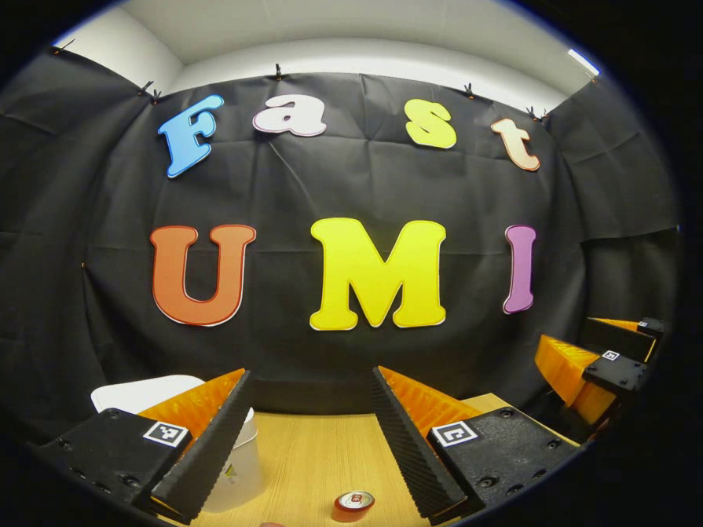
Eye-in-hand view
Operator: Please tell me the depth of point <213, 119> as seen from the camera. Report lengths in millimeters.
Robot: about 607 mm
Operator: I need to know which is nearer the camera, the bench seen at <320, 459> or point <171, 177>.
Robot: the bench seen at <320, 459>
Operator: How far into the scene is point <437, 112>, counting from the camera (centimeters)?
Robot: about 70.7 cm
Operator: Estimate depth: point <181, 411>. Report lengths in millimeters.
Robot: about 74 mm
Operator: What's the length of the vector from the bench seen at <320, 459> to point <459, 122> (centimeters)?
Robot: about 120.3 cm
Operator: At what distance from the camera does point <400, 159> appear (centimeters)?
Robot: about 65.9 cm
